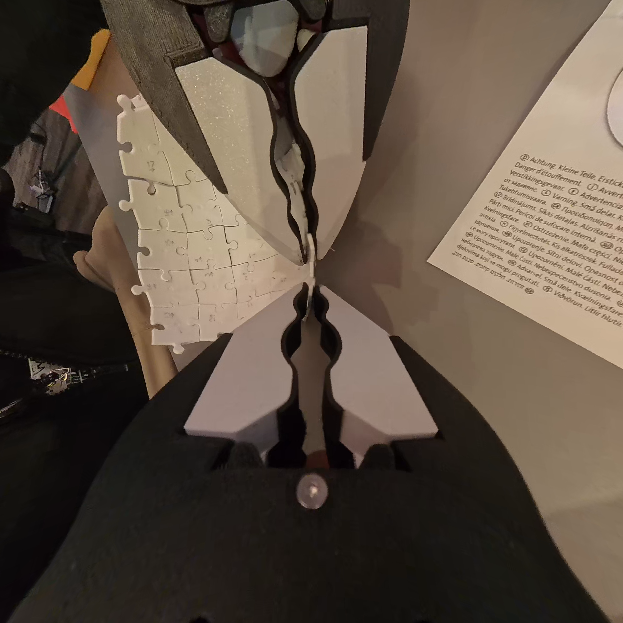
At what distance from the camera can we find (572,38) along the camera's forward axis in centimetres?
10.1

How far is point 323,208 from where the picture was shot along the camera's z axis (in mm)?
122

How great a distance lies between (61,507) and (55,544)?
2.3 cm

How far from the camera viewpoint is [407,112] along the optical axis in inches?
5.30

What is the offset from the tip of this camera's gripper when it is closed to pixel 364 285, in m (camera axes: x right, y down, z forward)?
(0.030, 0.000, -0.004)

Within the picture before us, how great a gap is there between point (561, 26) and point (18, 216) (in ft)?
11.630

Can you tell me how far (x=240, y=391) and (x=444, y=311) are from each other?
10.2 centimetres

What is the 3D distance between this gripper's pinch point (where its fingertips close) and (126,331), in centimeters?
24.8

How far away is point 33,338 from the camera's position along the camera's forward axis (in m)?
0.219

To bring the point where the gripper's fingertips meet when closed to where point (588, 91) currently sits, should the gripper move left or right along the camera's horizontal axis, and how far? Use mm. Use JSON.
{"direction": "right", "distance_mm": 104}

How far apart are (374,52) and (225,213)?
0.370ft

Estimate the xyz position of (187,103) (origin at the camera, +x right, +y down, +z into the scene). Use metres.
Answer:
(-0.042, -0.071, 0.089)

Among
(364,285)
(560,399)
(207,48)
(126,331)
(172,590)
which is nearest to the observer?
(172,590)

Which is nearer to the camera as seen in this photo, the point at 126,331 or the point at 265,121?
the point at 265,121

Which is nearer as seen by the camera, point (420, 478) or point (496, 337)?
point (420, 478)

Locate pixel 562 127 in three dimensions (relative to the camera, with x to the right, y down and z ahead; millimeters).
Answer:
(98, -72, 102)

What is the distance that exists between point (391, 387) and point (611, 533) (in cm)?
10.9

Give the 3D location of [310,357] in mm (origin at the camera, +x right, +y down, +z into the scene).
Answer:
(-1, 30, 168)

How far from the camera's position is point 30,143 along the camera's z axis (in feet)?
8.898

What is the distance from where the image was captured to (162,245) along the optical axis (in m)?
0.161

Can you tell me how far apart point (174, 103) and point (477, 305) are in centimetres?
14.3

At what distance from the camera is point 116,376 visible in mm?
251

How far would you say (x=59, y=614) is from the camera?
0.037m

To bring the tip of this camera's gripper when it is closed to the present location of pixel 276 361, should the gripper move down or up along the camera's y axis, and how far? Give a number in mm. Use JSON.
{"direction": "down", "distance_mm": 31}

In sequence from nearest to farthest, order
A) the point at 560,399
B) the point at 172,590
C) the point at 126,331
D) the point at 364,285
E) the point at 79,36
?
the point at 172,590, the point at 560,399, the point at 364,285, the point at 79,36, the point at 126,331

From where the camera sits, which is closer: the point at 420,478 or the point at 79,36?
the point at 420,478

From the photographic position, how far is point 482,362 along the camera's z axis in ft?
0.388
